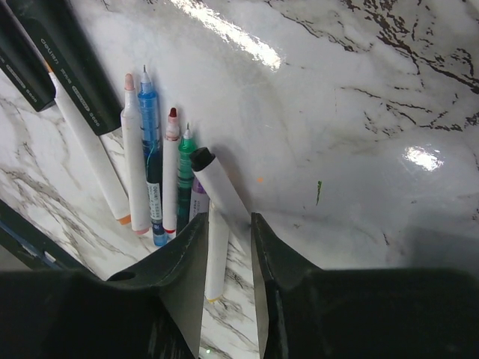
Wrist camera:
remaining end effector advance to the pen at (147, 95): 0.043 m.
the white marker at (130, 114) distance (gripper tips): 0.074 m.
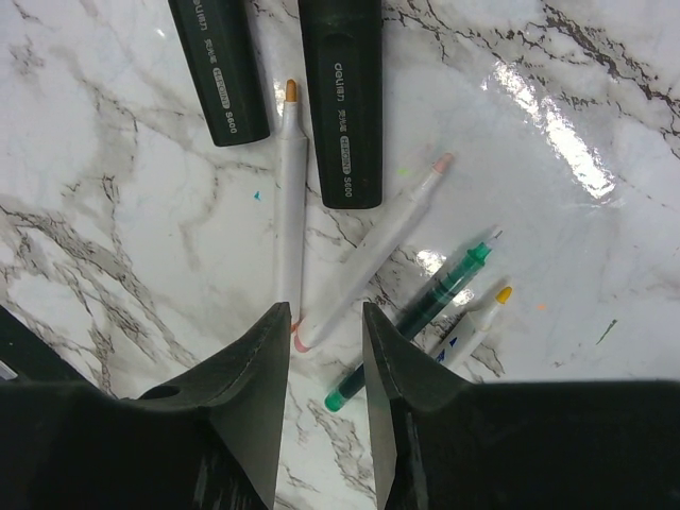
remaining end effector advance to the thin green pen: 0.017 m.
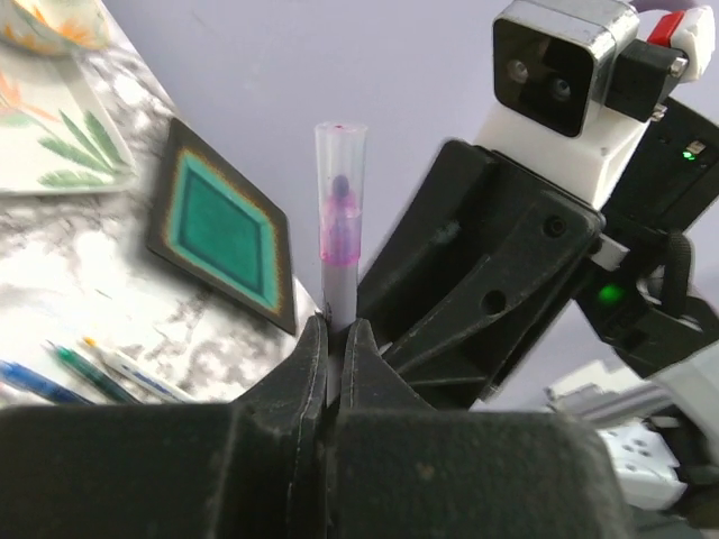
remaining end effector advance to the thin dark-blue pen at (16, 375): 0.036 m.
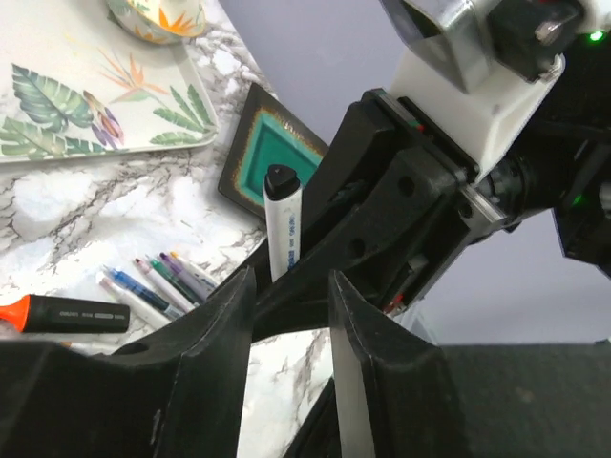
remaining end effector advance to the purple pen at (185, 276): 0.122 m.
